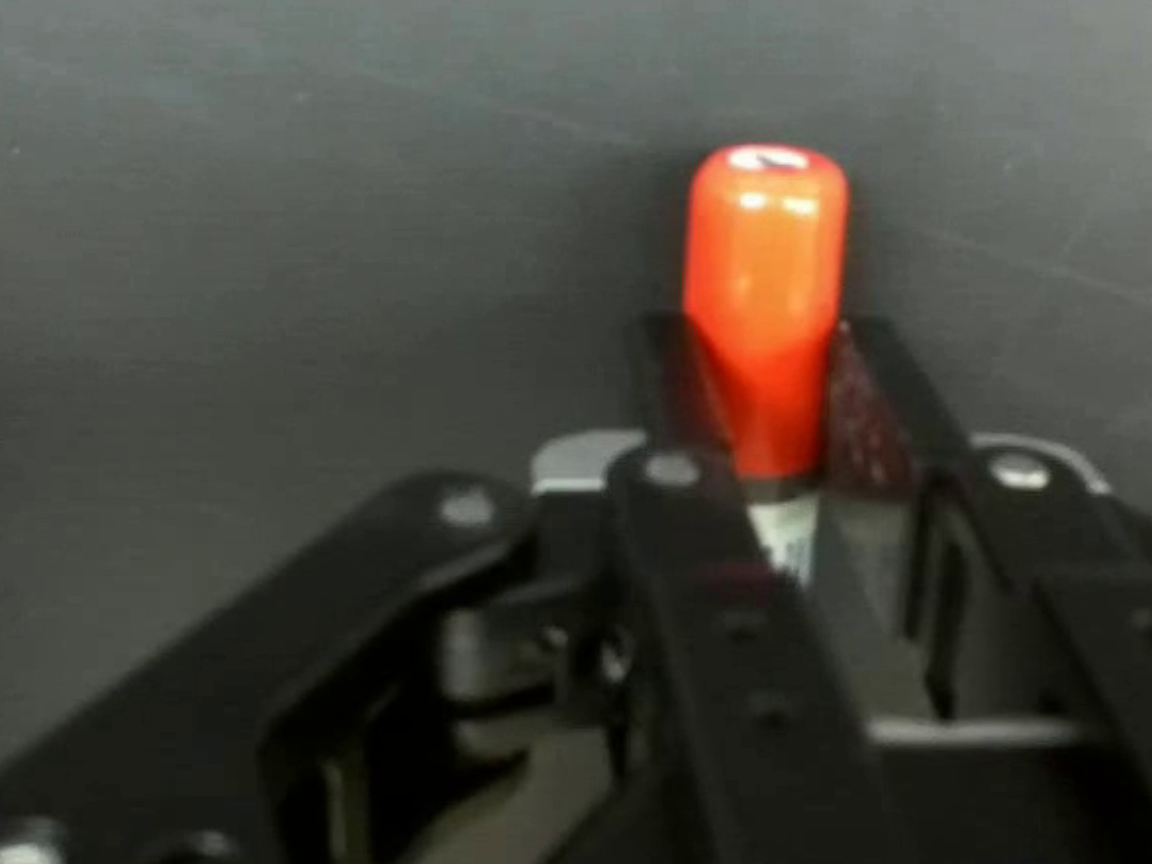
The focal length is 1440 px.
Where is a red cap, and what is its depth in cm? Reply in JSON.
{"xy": [770, 255], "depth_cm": 16.1}
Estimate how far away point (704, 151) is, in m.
0.176
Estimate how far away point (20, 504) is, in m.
0.193
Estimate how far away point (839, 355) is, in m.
0.160
